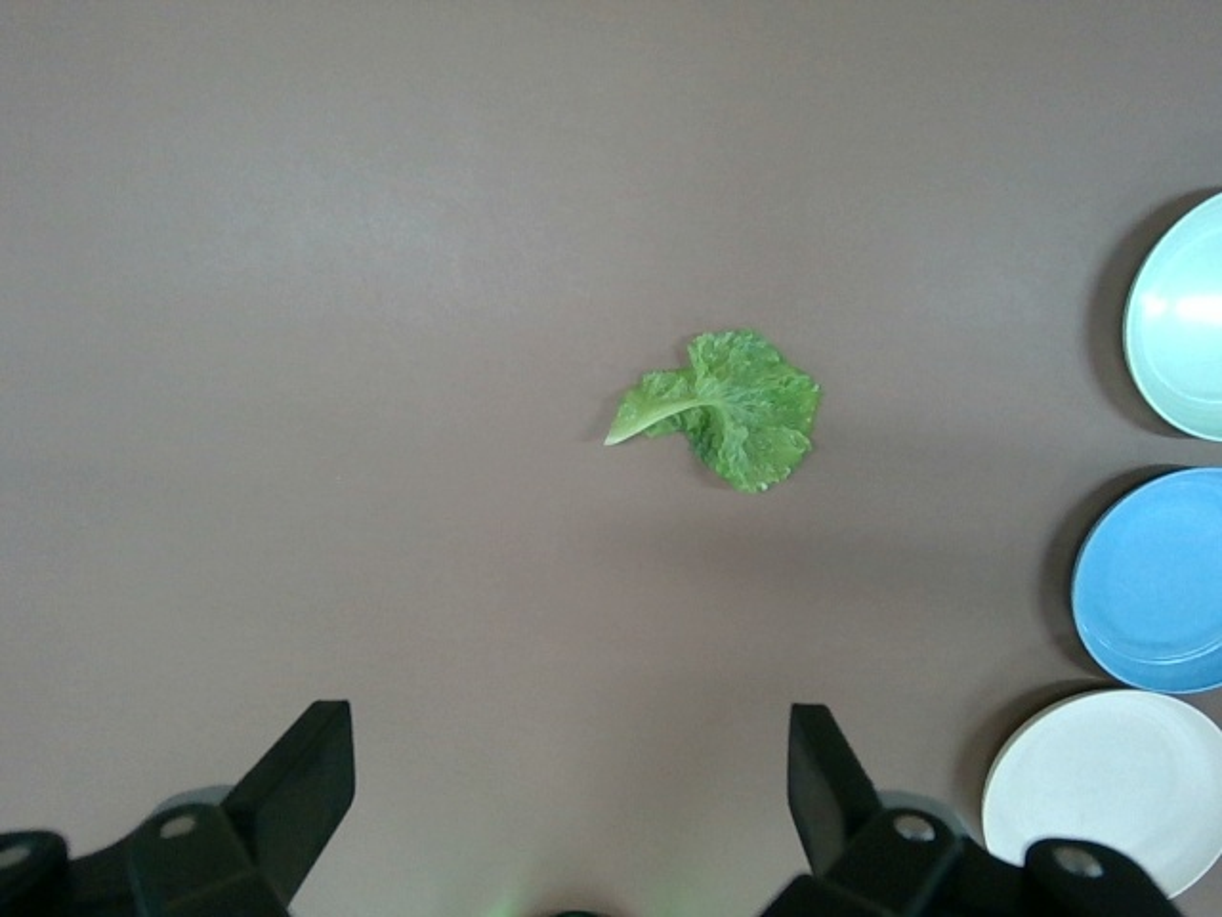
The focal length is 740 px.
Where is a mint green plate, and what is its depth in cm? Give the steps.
Position in the image: (1184, 316)
Edge pixels: (1172, 226), (1172, 425)
Size in the image = 425 - 226 = 199 px
Real size ≈ 15.3 cm
Depth = focal length · real size / size in the image = 740 · 15.3 / 199 = 56.9 cm
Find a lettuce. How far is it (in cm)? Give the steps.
Position in the image: (722, 404)
Edge pixels: (643, 375), (812, 434)
Size in the image = √((812 - 643)² + (434 - 375)²) = 179 px
Real size ≈ 14.6 cm
Depth = focal length · real size / size in the image = 740 · 14.6 / 179 = 60.4 cm
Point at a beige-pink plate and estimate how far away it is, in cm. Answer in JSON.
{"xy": [1108, 795], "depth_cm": 66.5}
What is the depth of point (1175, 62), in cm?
55.8
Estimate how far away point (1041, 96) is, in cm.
56.2
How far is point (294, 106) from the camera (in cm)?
55.9
